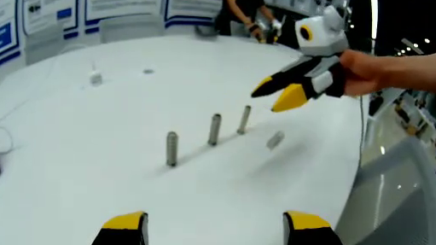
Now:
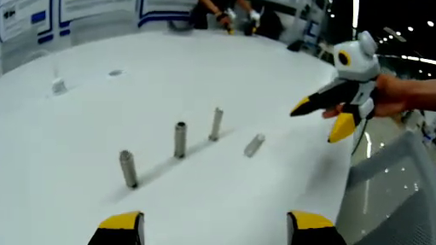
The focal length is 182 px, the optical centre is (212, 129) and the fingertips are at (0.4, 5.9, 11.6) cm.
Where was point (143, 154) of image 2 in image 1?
[180, 140]
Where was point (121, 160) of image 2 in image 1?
[168, 139]
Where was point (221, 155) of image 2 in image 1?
[247, 148]
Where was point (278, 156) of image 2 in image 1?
[295, 151]
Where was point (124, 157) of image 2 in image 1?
[170, 137]
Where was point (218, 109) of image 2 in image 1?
[247, 106]
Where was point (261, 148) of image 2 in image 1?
[281, 144]
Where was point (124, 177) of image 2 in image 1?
[167, 155]
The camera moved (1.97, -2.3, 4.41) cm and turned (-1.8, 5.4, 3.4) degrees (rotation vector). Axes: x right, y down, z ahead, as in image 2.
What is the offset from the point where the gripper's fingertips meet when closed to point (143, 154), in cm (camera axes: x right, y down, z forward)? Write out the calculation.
Match in image 1: (180, 140)
Lens distortion: too large to triangulate
Estimated depth ~ 24.8 cm
Right of the camera ~ -10.0 cm
Down from the camera ~ 3.5 cm
Offset = (right, down, depth) - fingertips = (-10.0, 3.5, 24.8) - (0.4, 5.9, 11.6) = (-10.4, -2.4, 13.2) cm
Would closing now pinch that exact spot? no
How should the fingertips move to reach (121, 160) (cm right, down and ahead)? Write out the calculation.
Match in image 1: (168, 139)
Lens distortion: too large to triangulate
Estimated depth ~ 16.8 cm
Right of the camera ~ -9.4 cm
Down from the camera ~ 3.1 cm
Offset = (right, down, depth) - fingertips = (-9.4, 3.1, 16.8) - (0.4, 5.9, 11.6) = (-9.8, -2.8, 5.2) cm
Would closing now pinch that exact spot? no
